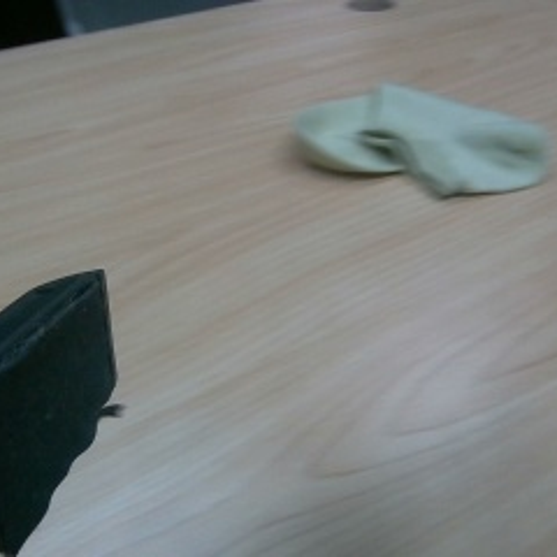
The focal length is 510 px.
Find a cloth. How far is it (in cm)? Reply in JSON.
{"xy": [469, 149], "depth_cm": 27.4}
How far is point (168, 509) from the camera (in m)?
0.144
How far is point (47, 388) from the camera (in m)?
0.071
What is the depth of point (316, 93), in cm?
35.2
